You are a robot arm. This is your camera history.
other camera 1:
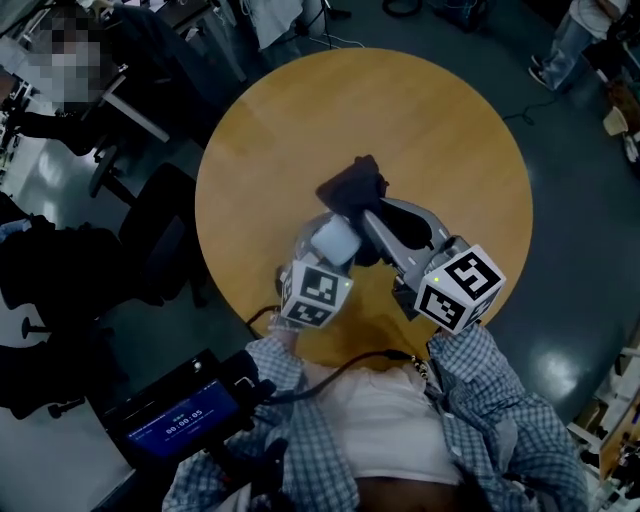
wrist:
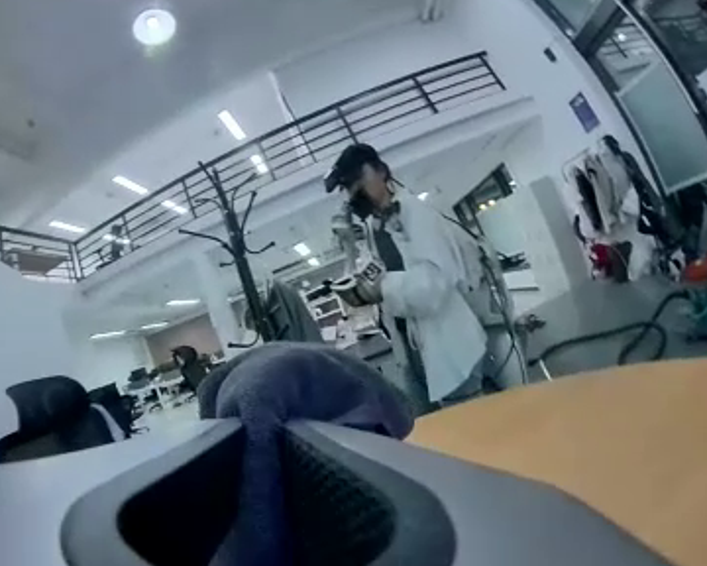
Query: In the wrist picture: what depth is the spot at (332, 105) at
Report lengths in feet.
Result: 12.3 ft from the camera.
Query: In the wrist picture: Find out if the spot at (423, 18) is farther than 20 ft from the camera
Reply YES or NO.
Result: NO
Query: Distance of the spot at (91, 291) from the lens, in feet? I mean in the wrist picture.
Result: About 12.0 ft from the camera.
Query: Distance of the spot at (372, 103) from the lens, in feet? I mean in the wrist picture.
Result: Close to 12.3 ft.
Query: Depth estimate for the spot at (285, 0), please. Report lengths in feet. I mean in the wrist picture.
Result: Approximately 9.4 ft.
